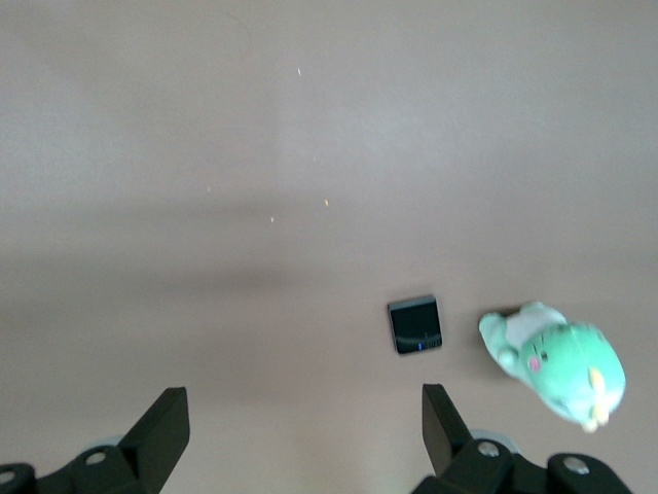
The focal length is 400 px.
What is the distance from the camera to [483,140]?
1.808ft

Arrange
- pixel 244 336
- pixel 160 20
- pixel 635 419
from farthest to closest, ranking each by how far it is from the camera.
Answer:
pixel 635 419 → pixel 244 336 → pixel 160 20

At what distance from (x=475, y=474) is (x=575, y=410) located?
0.443 metres

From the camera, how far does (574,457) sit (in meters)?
0.098

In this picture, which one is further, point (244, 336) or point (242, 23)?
point (244, 336)

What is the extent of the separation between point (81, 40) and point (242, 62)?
0.686 feet

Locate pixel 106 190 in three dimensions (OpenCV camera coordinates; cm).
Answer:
(-31.7, -8.1, 55.6)

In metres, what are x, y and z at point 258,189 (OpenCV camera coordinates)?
(-0.103, -0.082, 0.560)

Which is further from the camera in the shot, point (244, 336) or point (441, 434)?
point (244, 336)

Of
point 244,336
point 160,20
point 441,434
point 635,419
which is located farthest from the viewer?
point 635,419

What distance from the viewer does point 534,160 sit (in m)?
0.558

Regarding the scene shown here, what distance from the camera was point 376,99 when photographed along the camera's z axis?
0.536 metres

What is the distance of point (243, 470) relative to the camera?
65.9 cm

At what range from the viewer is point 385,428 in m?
0.646

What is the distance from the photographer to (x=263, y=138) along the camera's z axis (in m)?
0.545

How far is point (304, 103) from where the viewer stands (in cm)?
53.6

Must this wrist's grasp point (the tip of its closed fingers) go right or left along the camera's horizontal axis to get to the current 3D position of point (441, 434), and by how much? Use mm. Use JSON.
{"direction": "right", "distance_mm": 45}

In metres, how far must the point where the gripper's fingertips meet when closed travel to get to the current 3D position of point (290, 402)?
0.508

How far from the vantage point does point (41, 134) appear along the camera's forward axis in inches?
21.17

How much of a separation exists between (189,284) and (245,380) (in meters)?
0.174

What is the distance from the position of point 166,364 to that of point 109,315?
11.3 cm

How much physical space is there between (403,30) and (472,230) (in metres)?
0.288

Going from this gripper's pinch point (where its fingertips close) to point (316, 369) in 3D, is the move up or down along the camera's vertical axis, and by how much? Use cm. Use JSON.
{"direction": "down", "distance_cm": 13.0}

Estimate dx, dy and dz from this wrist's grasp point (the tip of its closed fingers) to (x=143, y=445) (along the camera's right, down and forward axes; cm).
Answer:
(-4.4, -0.3, -5.0)

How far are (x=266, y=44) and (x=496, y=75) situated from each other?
0.309 m

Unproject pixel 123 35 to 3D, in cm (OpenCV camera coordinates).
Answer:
(-27.0, -27.7, 51.3)

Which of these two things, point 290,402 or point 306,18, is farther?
point 290,402
